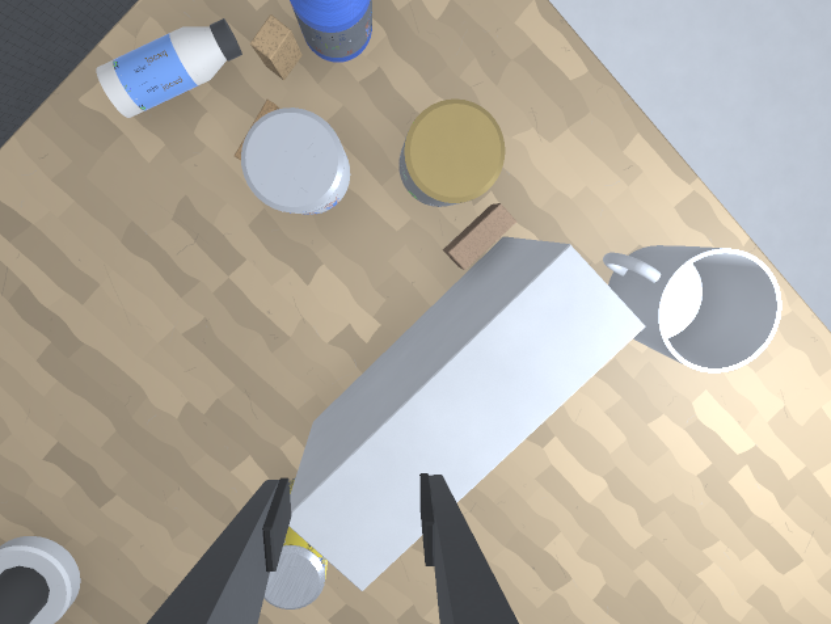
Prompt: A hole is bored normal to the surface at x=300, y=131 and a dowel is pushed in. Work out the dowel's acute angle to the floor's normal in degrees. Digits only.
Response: 0

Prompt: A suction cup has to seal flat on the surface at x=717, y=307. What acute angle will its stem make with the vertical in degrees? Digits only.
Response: 89

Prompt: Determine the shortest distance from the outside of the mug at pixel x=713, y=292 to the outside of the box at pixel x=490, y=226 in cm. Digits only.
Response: 8.2

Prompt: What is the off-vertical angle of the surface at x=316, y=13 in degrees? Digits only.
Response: 33

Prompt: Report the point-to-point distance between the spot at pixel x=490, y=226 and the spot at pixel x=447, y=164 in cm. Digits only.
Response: 9.3

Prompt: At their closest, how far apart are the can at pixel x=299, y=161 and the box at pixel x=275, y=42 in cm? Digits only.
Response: 4.5

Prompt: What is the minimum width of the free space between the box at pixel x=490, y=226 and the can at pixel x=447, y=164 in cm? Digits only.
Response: 2.1

